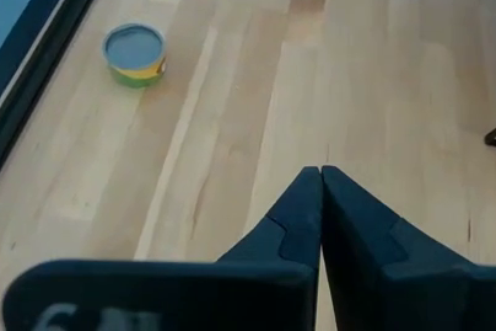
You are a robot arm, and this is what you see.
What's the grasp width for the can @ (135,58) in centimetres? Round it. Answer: 6
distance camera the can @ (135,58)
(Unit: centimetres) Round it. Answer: 43
